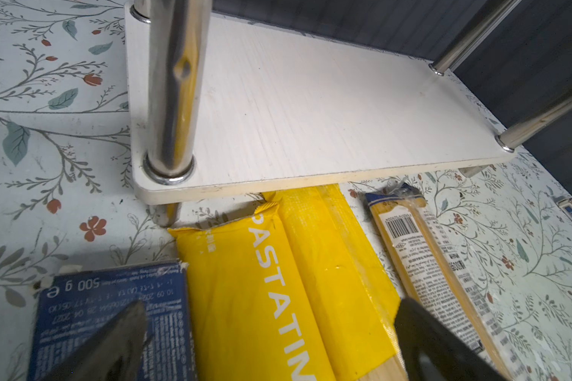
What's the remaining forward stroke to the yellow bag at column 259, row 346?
1 inch
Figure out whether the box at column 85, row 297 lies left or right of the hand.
left
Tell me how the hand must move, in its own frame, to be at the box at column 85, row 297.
left 4 inches, down 1 inch, forward 1 inch
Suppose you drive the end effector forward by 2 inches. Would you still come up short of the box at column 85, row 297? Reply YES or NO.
NO
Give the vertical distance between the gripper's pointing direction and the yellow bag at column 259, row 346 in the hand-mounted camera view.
down 3 inches
